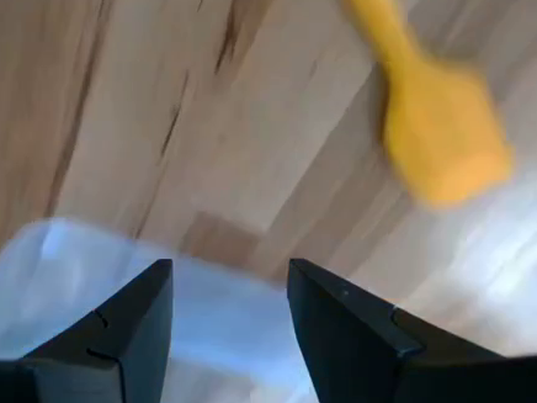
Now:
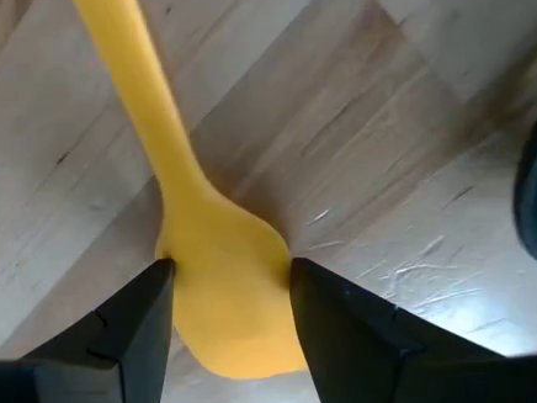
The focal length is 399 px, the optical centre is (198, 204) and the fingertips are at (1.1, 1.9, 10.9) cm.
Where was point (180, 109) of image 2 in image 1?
out of view
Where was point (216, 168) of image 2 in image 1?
[424, 39]
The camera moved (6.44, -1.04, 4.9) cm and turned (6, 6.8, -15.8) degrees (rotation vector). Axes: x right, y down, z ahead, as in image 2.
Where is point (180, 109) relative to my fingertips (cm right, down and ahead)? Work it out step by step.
Same point in image 1: out of view, so can't triangulate
Estimated depth ≈ 9.0 cm
Right of the camera = (x - centre x) * depth / focal length = (180 - 198) * 9.0 / 399 = -0.4 cm
Down from the camera = (y - centre y) * depth / focal length = (109 - 204) * 9.0 / 399 = -2.1 cm
From the fingertips = (right, down, depth) - fingertips = (-0.4, -2.1, 9.0) - (1.1, 1.9, 10.9) = (-1.5, -4.0, -1.9) cm
Would closing now pinch that exact spot? no
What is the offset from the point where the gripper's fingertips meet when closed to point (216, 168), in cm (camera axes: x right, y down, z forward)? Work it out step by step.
Same point in image 1: (424, 39)
Lens distortion: small
With the camera's turn undone = (424, 39) rotated by (-6, -6.8, 15.8) degrees = (387, 149)
Parallax in x = 387 - 216 = 171 px
Pixels from centre = 387 - 198 = 189 px
Depth = (focal length * move right - pixels from centre * move ahead) / parallax = (399 * 6.44 - 189 * 4.9) / 171 = (2569.56 - 926.1) / 171 = 1643.46 / 171 = 9.6 cm
Right of the camera = (x - centre x) * depth / focal length = (216 - 198) * 9.6 / 399 = 0.4 cm
Down from the camera = (y - centre y) * depth / focal length = (168 - 204) * 9.6 / 399 = -0.9 cm
From the fingertips = (right, down, depth) - fingertips = (0.4, -0.9, 9.6) - (1.1, 1.9, 10.9) = (-0.7, -2.8, -1.3) cm
Would closing now pinch that exact spot? no
